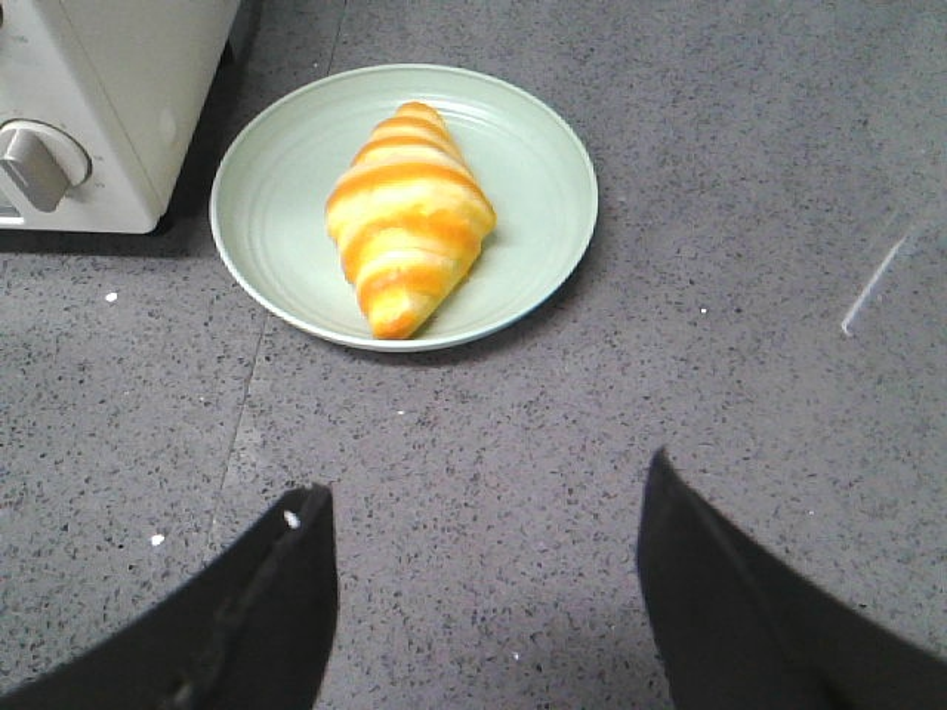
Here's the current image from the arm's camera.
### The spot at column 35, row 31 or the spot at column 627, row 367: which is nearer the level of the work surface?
the spot at column 627, row 367

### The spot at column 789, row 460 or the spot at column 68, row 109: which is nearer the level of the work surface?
the spot at column 789, row 460

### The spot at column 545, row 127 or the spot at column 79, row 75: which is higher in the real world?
the spot at column 79, row 75

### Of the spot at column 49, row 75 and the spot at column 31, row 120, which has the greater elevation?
the spot at column 49, row 75

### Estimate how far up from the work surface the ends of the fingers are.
around 183mm

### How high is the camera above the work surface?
around 298mm

